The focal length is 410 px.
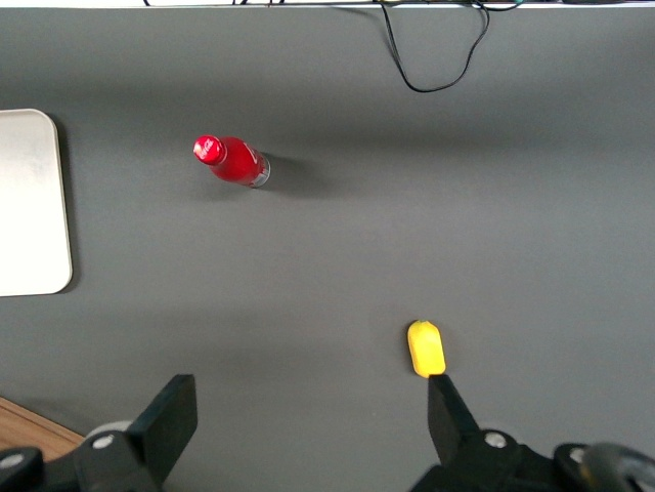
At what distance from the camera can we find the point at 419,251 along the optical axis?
609 mm

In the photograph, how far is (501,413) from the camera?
0.634m

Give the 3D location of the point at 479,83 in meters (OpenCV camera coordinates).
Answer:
(0.209, -0.229, 0.587)

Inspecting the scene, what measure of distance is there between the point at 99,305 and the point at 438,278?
1.691 feet

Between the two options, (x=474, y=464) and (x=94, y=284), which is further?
(x=94, y=284)

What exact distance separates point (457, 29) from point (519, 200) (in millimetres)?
261

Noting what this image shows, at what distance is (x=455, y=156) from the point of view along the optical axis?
1.956 ft

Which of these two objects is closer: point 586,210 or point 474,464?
point 474,464

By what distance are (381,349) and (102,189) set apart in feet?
1.578

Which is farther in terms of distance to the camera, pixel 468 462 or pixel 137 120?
pixel 137 120

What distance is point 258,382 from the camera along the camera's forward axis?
632mm

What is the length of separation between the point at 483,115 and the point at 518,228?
0.568ft

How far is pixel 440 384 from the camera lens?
13.2 centimetres

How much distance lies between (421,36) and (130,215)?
0.498 m

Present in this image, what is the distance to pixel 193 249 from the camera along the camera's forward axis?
24.02 inches

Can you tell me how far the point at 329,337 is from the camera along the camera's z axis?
2.042 feet

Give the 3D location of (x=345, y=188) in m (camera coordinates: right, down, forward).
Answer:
(0.017, -0.081, 0.601)

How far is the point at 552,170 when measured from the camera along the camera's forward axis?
0.598m

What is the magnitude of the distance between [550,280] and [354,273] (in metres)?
0.294

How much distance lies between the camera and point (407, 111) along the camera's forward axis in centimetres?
59.1

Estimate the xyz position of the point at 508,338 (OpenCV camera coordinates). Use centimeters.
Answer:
(26.6, 14.6, 62.2)
